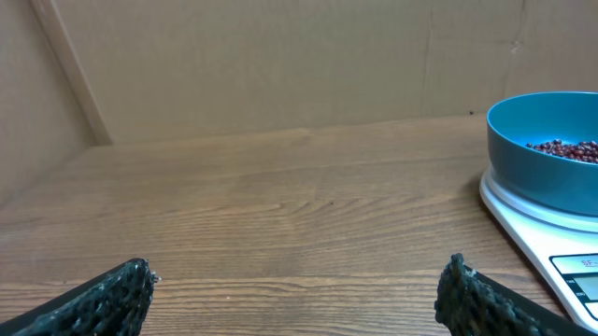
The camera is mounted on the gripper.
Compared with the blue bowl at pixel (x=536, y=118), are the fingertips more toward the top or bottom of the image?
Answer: Bottom
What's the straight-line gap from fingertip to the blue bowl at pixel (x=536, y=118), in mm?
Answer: 401 mm
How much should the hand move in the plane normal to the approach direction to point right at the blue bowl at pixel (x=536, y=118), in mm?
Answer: Right 284 mm, then down 32 mm
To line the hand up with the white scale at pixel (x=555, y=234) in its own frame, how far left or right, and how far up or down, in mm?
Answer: Right 236 mm, then down 104 mm
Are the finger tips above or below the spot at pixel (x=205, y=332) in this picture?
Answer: Above
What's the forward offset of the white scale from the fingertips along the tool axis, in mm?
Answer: 151 mm
